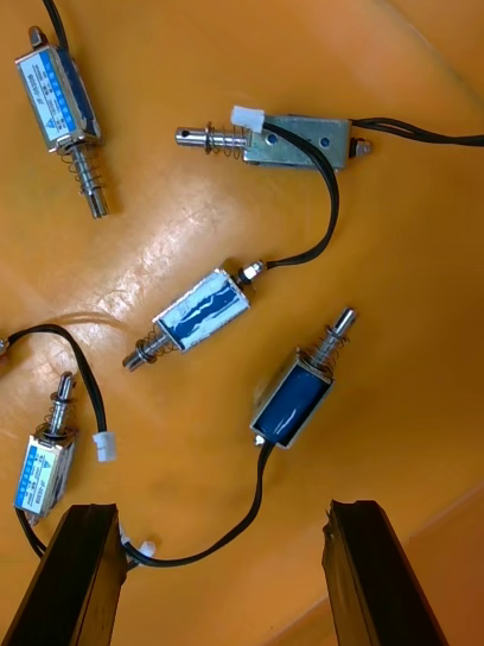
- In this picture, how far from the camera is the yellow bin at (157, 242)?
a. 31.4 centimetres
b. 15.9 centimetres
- b. 15.9 centimetres
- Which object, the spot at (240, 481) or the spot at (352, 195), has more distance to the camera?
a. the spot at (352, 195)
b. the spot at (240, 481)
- b. the spot at (240, 481)
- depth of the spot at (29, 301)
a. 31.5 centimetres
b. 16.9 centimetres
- b. 16.9 centimetres
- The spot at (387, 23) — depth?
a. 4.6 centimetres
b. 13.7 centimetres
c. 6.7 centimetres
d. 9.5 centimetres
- b. 13.7 centimetres
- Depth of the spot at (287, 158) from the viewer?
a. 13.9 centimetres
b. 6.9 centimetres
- a. 13.9 centimetres
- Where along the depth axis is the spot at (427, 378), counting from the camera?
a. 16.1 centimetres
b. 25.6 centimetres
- a. 16.1 centimetres
